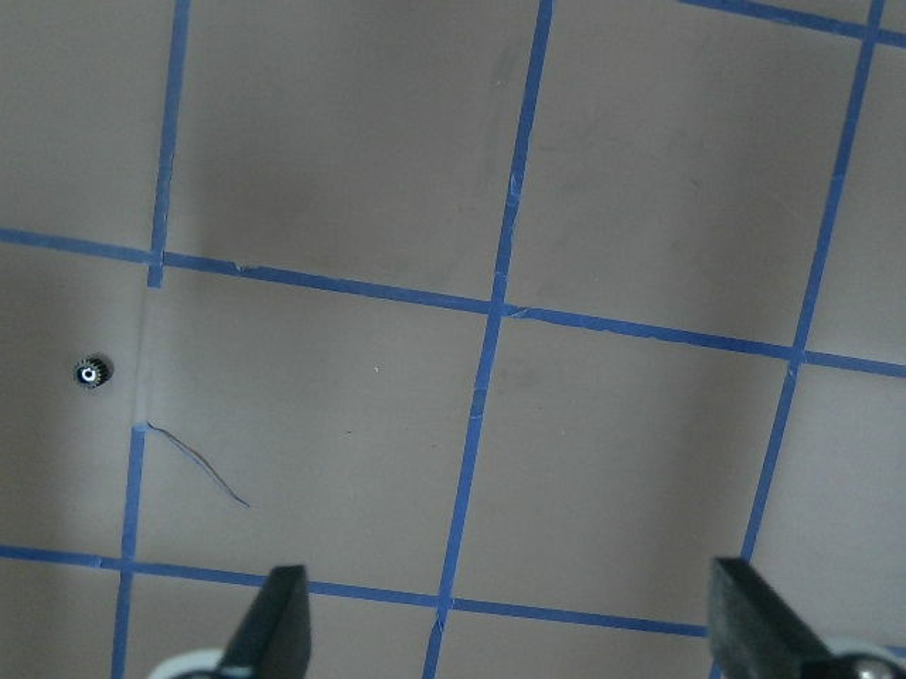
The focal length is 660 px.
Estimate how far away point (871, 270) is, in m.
0.499
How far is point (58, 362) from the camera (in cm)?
47.3
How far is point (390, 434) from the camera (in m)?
0.497
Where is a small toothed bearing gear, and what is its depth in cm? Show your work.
Pixel: (92, 371)
Opposite edges: (75, 380), (109, 363)
Span in pixels = √((109 - 75)² + (380 - 363)²) = 38 px
Physical span ≈ 2.7 cm
Distance = focal length · physical span / span in pixels = 660 · 2.7 / 38 = 46.9 cm
